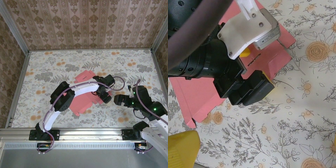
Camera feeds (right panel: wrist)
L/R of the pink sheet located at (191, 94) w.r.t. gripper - left
